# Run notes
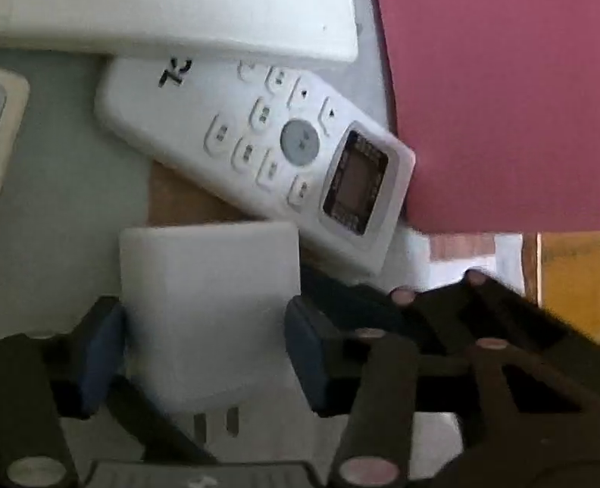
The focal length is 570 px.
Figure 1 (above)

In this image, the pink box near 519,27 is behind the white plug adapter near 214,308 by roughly 3 centimetres.
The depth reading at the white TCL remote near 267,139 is 18 centimetres.
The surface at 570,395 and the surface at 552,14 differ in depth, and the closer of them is the surface at 570,395.
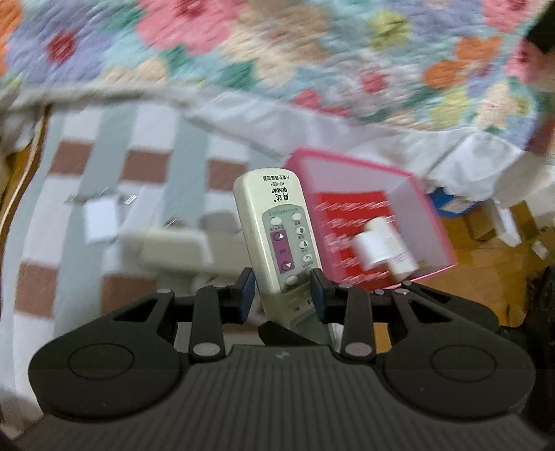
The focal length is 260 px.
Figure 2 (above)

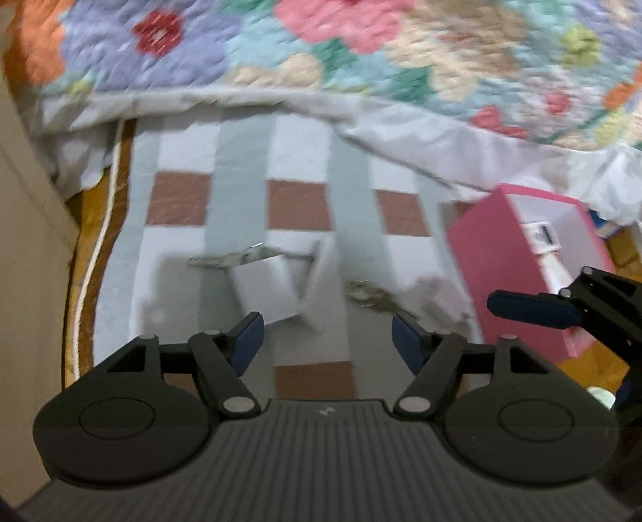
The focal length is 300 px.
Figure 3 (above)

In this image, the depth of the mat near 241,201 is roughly 31 centimetres.
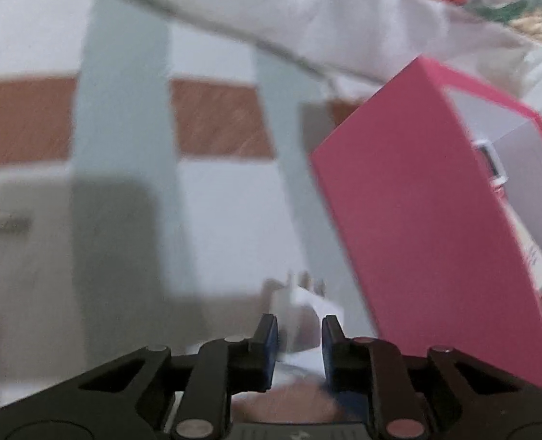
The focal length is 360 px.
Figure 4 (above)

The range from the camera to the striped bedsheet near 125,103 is 20 centimetres.
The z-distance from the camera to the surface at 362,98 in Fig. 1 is 23 centimetres.
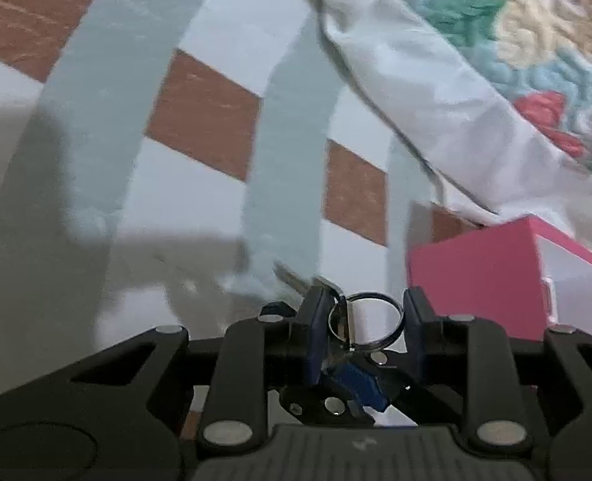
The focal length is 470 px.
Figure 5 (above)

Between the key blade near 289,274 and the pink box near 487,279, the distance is 14 centimetres.
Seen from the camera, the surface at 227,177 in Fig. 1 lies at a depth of 17 centimetres.
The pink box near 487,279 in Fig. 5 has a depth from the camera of 31 centimetres.
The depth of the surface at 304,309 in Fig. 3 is 27 centimetres.
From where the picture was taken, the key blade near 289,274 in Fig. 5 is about 29 centimetres away.
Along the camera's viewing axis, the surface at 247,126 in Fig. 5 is 30 centimetres out.
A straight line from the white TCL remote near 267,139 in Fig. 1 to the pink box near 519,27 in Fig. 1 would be 10 centimetres long.
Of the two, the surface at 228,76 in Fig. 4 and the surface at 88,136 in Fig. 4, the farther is the surface at 228,76 in Fig. 4.
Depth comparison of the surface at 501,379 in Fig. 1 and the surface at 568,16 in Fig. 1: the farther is the surface at 568,16 in Fig. 1.
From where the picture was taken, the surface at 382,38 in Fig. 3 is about 27 centimetres away.
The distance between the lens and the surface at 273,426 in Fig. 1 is 21 centimetres.
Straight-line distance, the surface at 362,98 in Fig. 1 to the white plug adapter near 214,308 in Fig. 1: 12 centimetres.
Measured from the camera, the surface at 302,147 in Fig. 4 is 26 centimetres away.
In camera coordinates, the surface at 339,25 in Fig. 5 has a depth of 31 centimetres.
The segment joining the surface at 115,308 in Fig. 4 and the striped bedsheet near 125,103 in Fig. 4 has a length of 12 centimetres.
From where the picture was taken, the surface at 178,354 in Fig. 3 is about 8 centimetres away.
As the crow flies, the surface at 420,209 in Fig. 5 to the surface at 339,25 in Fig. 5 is 18 centimetres.
